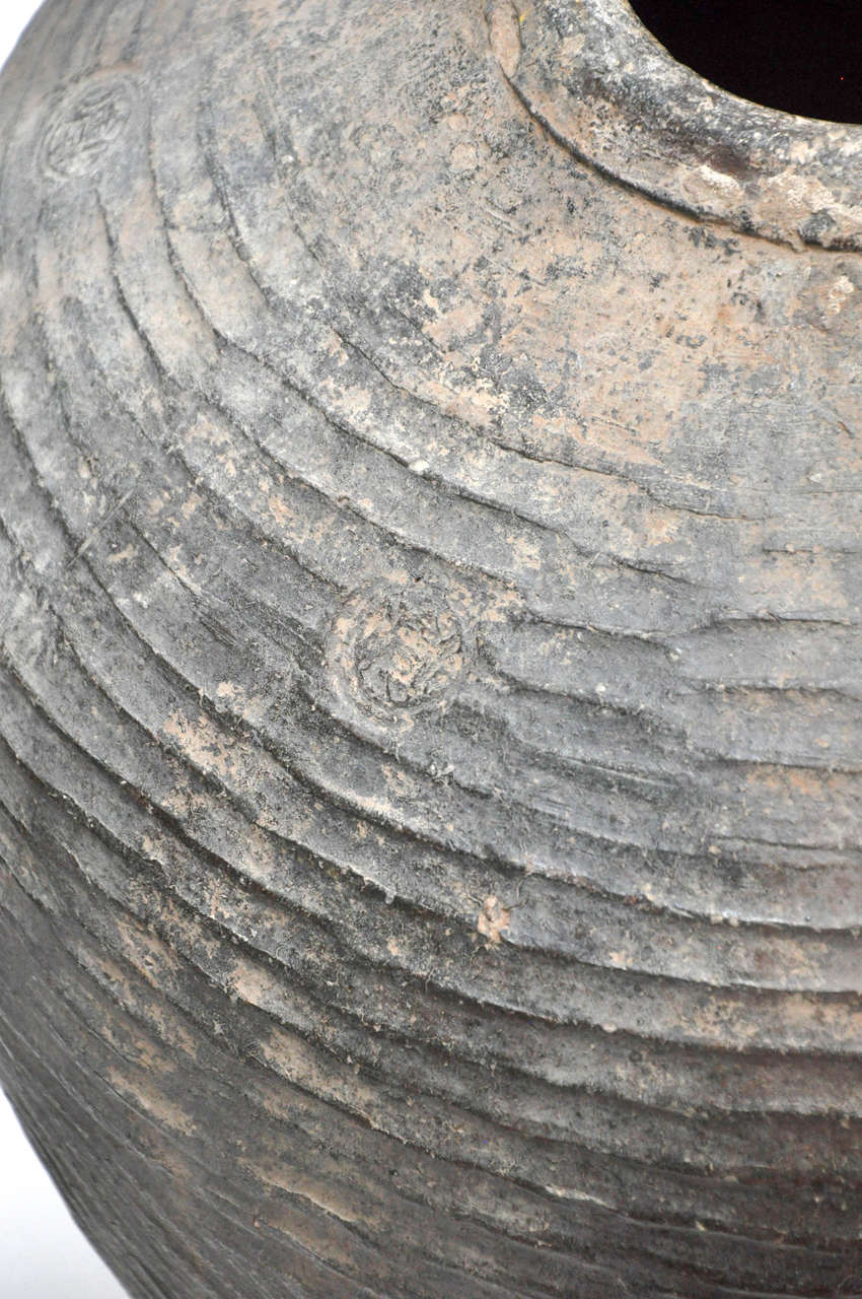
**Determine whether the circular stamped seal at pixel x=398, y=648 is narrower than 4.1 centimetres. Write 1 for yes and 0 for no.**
1

